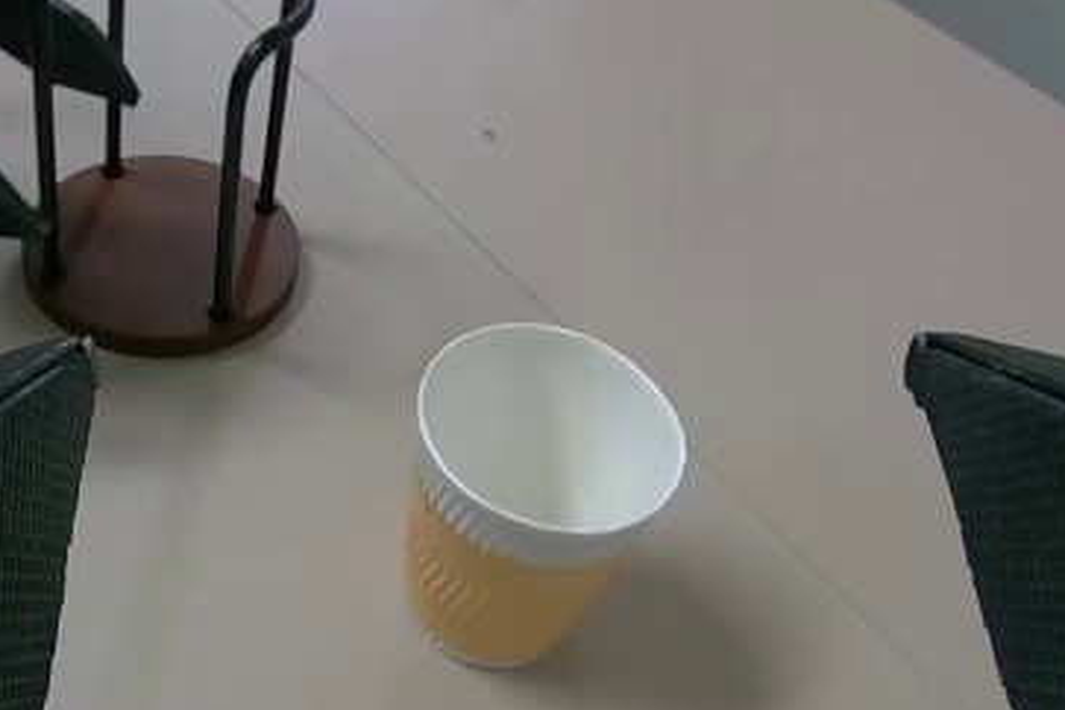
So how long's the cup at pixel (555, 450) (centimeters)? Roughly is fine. Around 10 cm
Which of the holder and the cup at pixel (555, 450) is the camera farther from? The holder
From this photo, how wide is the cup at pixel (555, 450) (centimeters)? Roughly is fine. Around 6 cm
